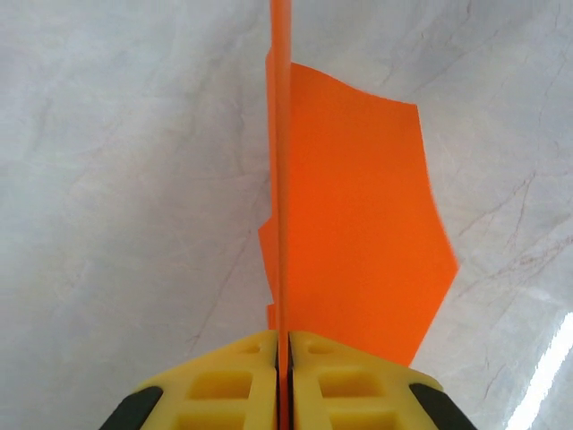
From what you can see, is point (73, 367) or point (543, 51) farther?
point (543, 51)

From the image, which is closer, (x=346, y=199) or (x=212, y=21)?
(x=346, y=199)

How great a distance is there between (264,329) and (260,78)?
15.8 cm

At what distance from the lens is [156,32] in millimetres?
259

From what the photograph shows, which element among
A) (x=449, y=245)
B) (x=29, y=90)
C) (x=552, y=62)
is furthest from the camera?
(x=29, y=90)

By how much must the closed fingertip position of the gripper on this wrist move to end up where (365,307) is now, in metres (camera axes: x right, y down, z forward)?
(0.041, 0.010, 0.082)

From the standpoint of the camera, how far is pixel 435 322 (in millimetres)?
167

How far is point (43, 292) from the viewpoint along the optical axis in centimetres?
19.8

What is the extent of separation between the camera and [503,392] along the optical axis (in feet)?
0.51

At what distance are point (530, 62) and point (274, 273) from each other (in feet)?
0.65

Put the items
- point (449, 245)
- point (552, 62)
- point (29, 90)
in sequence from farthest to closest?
point (29, 90), point (552, 62), point (449, 245)

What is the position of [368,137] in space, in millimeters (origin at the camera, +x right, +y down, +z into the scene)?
(51, -46, 206)

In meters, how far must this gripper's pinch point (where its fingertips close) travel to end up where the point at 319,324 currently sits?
0.09

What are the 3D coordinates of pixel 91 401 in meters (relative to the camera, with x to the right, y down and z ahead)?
(-0.095, 0.093, 0.175)

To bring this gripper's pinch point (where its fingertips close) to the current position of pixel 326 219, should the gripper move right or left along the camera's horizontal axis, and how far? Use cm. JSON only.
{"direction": "right", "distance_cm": 2.4}

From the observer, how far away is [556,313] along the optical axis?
16.2 cm

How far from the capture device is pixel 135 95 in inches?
9.48

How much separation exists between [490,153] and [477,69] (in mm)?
59

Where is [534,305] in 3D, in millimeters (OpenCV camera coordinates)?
(120, 42, 164)

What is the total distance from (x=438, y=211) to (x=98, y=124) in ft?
0.72

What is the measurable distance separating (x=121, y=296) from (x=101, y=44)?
19.2 centimetres

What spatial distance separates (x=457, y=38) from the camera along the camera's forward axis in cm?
22.3

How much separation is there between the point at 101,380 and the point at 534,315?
214 mm

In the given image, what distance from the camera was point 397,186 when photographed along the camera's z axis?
7.61 inches

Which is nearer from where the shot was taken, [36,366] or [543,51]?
[36,366]

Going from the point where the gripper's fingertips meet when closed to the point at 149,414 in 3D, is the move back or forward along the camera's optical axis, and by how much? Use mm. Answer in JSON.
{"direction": "back", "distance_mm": 36}

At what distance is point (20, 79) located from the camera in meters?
0.26
